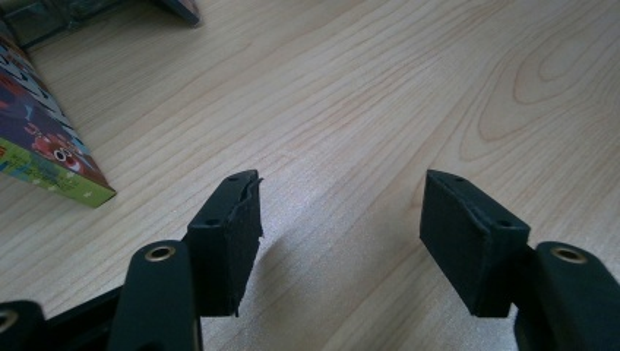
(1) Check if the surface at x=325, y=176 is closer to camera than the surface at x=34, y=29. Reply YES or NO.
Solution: YES
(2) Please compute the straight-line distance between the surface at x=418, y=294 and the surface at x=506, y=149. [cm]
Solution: ~7.3 centimetres
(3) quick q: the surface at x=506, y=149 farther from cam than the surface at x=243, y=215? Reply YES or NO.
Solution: YES
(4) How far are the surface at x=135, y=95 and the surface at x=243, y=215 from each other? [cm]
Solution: ~12.4 centimetres
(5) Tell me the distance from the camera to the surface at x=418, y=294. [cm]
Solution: ~10.2 centimetres
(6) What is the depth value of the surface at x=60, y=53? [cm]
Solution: ~18.8 centimetres
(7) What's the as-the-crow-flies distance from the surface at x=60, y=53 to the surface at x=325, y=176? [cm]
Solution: ~18.1 centimetres
